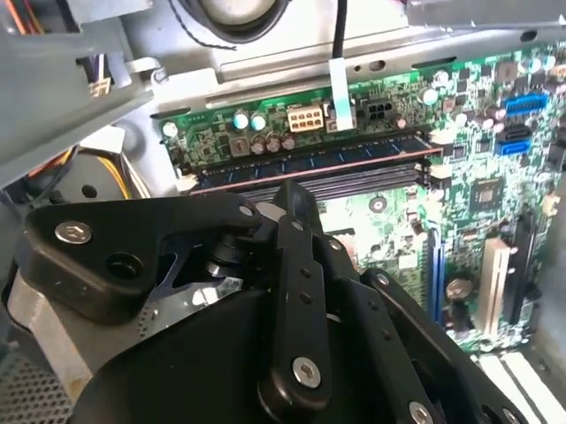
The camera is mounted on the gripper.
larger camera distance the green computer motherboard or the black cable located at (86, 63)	The green computer motherboard.
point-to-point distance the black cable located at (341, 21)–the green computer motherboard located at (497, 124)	106 mm.
